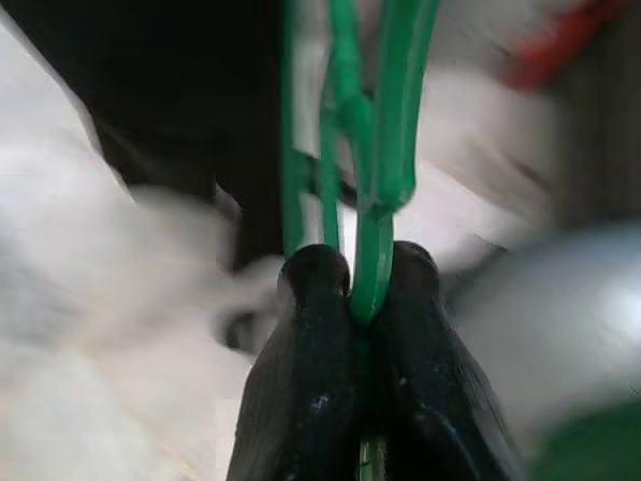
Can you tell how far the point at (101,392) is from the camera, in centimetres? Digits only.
67.5

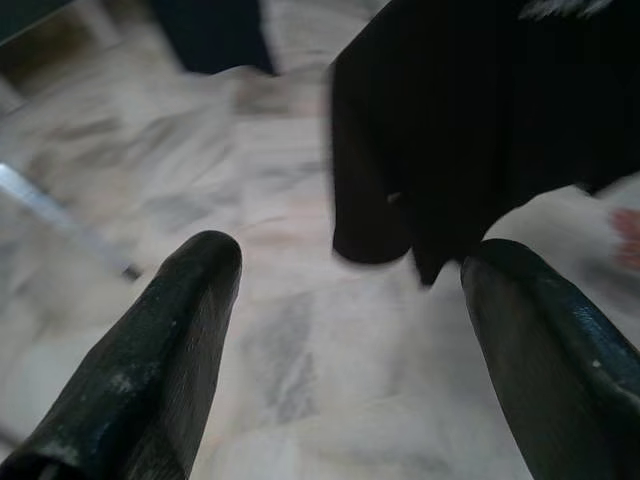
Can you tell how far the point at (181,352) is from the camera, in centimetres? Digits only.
6.1

